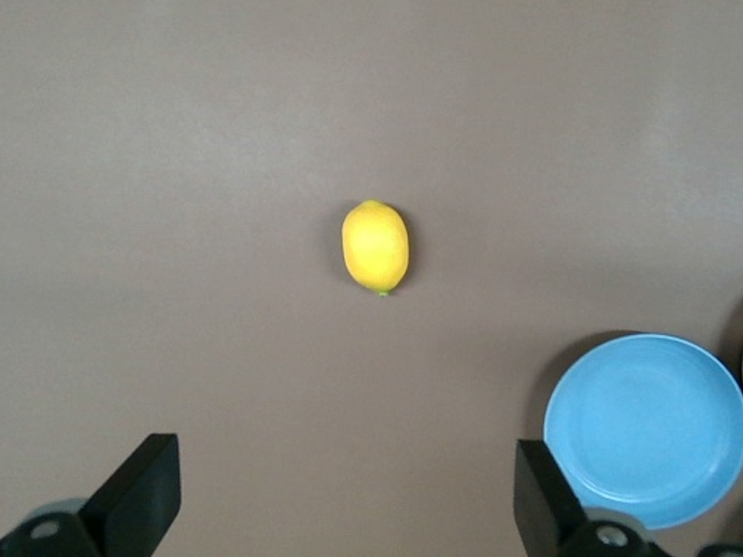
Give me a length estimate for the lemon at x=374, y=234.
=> around 92mm
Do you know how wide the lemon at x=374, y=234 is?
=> 61mm or so.
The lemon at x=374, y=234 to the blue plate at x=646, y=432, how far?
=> About 332mm, straight-line.
